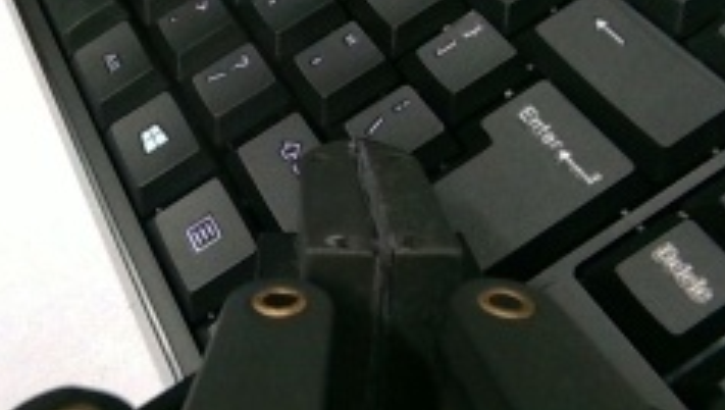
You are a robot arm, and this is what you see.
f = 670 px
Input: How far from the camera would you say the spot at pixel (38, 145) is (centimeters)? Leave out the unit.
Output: 15.3
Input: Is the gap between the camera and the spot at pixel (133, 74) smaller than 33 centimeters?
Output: yep
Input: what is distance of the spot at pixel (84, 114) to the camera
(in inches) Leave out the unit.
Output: 5.4
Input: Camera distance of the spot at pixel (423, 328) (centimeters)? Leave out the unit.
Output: 7.6
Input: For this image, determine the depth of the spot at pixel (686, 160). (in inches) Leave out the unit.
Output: 4.3
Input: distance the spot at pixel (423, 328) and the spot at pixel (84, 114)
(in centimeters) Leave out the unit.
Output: 9.6
